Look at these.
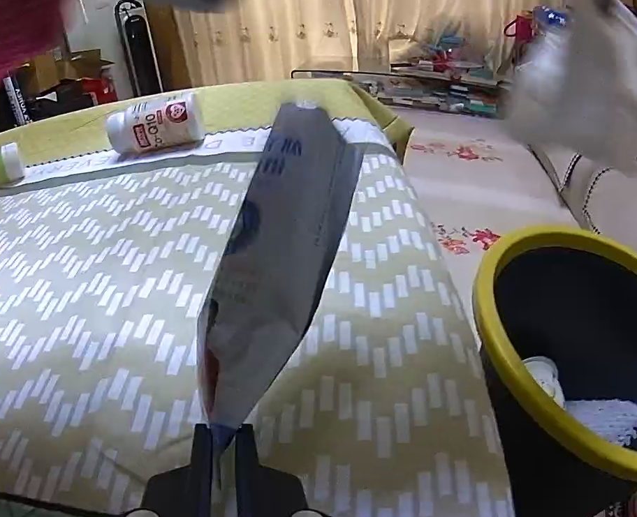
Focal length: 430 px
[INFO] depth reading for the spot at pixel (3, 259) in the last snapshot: 241mm.
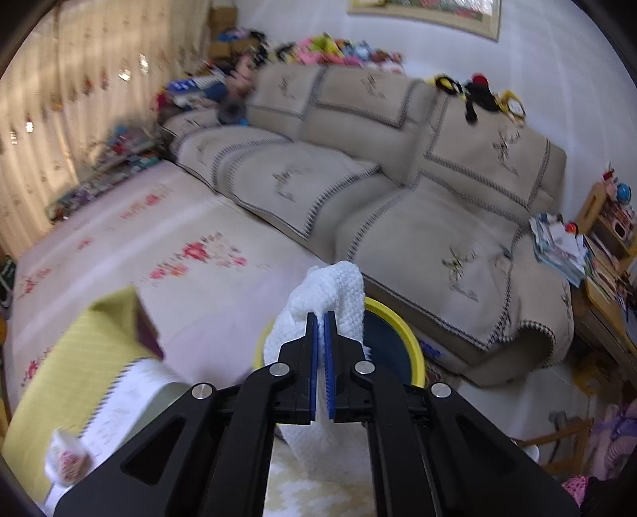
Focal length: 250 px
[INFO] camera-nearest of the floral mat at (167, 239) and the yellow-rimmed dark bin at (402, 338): The yellow-rimmed dark bin.
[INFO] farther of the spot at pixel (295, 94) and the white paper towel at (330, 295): The spot at pixel (295, 94).
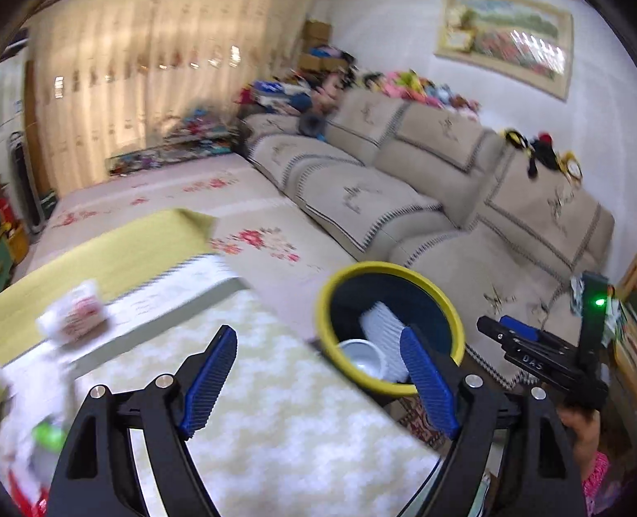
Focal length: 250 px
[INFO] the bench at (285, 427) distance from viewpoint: 174mm.
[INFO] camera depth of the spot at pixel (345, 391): 209mm.
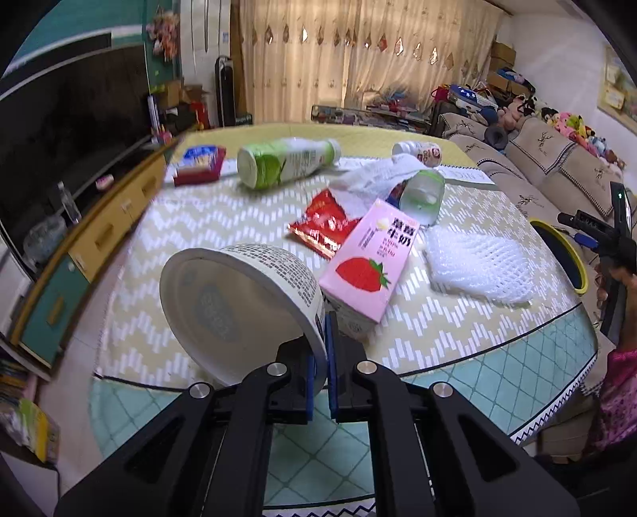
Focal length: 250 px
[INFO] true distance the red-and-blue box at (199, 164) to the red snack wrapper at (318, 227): 205mm.
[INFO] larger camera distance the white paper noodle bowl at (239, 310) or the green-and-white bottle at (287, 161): The green-and-white bottle.
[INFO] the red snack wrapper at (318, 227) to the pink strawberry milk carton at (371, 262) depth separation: 73mm.
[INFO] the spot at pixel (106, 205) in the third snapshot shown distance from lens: 1294mm.
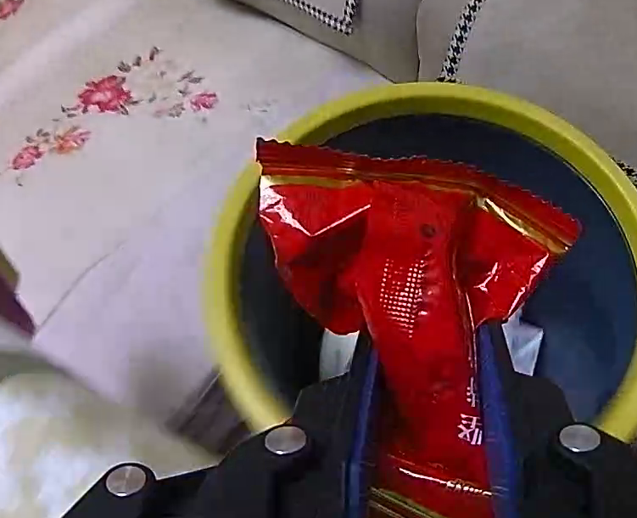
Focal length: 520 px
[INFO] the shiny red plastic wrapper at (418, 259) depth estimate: 108mm.
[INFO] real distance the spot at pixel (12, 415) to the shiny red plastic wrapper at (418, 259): 170mm.
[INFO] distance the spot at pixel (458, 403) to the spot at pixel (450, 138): 236mm.
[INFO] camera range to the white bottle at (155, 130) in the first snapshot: 353mm.
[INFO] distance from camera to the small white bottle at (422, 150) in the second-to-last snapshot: 359mm.
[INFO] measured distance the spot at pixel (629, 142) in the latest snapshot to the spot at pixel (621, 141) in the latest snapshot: 13mm.
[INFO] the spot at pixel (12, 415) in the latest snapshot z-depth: 173mm.
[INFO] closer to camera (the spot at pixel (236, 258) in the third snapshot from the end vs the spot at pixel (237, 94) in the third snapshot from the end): The spot at pixel (236, 258) in the third snapshot from the end.
